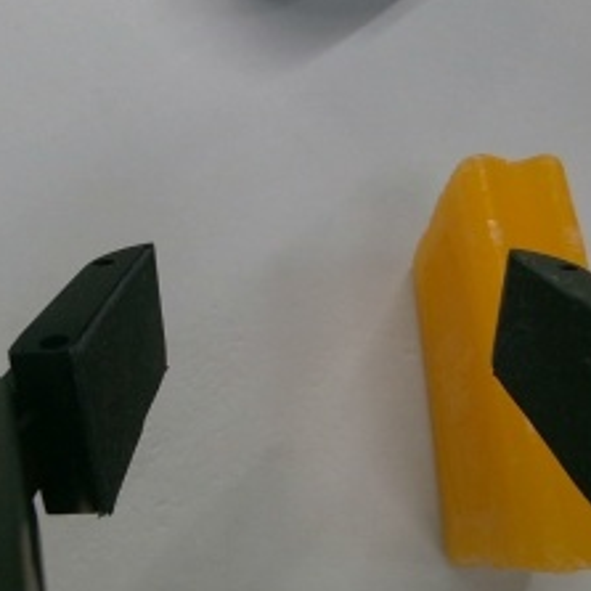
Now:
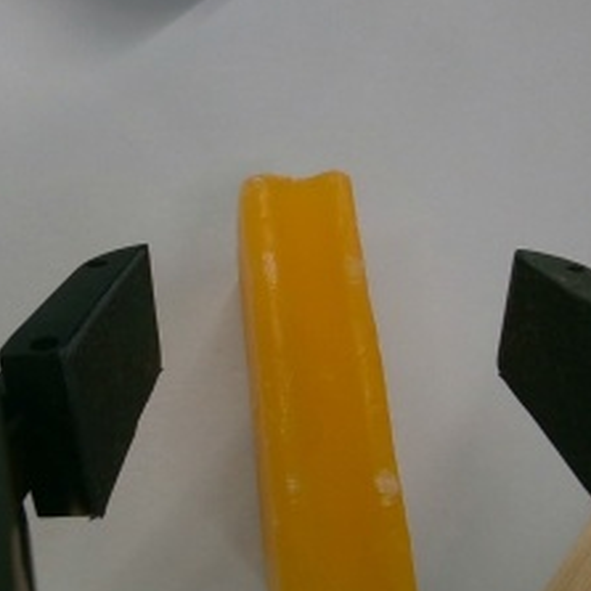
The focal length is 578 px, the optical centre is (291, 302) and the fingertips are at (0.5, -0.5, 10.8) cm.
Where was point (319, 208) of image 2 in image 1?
[534, 185]
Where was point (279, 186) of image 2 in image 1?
[496, 166]
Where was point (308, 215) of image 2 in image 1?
[524, 192]
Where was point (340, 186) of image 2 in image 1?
[553, 168]
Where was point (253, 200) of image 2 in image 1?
[473, 175]
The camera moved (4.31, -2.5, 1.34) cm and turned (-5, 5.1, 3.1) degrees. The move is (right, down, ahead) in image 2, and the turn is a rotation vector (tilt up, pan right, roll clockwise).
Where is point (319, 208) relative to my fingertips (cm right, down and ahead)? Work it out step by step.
In image 1: (534, 185)
Lens distortion: small
Without the rotation = (534, 185) rotated by (5, -5.1, -3.1) degrees = (472, 125)
Shift in x = 472 - 319 = 153 px
Pixels from centre = 472 - 291 = 181 px
Depth = (focal length × move right - pixels from centre × move ahead) / shift = (578 × 4.31 - 181 × 1.34) / 153 = (2491.18 - 242.54) / 153 = 2248.64 / 153 = 14.7 cm
Right of the camera = (x - centre x) × depth / focal length = (319 - 291) × 14.7 / 578 = 0.7 cm
Down from the camera = (y - centre y) × depth / focal length = (208 - 302) × 14.7 / 578 = -2.4 cm
From the fingertips = (right, down, depth) - fingertips = (0.7, -2.4, 14.7) - (0.5, -0.5, 10.8) = (0.2, -1.9, 3.9) cm
Between the fingers? no
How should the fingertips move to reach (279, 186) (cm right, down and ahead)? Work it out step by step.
In image 1: (496, 166)
Lens distortion: small
Without the rotation = (496, 166) rotated by (5, -5.1, -3.1) degrees = (435, 106)
Shift in x = 435 - 279 = 156 px
Pixels from centre = 435 - 291 = 144 px
Depth = (focal length × move right - pixels from centre × move ahead) / shift = (578 × 4.31 - 144 × 1.34) / 156 = (2491.18 - 192.96) / 156 = 2298.22 / 156 = 14.7 cm
Right of the camera = (x - centre x) × depth / focal length = (279 - 291) × 14.7 / 578 = -0.3 cm
Down from the camera = (y - centre y) × depth / focal length = (186 - 302) × 14.7 / 578 = -3.0 cm
From the fingertips = (right, down, depth) - fingertips = (-0.3, -3.0, 14.7) - (0.5, -0.5, 10.8) = (-0.8, -2.5, 3.9) cm
Between the fingers? no
